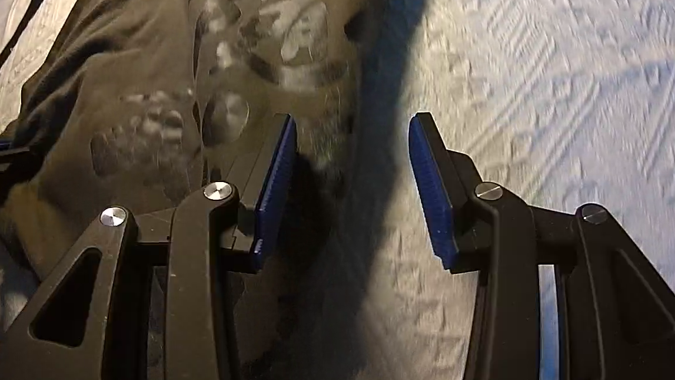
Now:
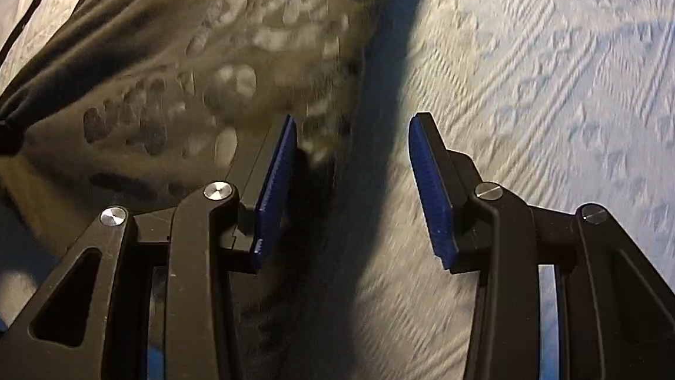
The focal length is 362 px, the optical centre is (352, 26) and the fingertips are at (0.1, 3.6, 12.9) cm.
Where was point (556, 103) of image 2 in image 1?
[552, 159]
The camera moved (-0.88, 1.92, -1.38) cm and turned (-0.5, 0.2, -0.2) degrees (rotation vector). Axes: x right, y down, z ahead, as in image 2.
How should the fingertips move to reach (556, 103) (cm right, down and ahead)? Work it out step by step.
Same point in image 1: (552, 159)
Lens distortion: too large to triangulate
Depth by eye ≈ 13.6 cm
Right of the camera ≈ 8.8 cm
Down from the camera ≈ 3.3 cm
Offset = (right, down, depth) - fingertips = (8.8, 3.3, 13.6) - (0.1, 3.6, 12.9) = (8.7, -0.3, 0.7) cm
Between the fingers? no
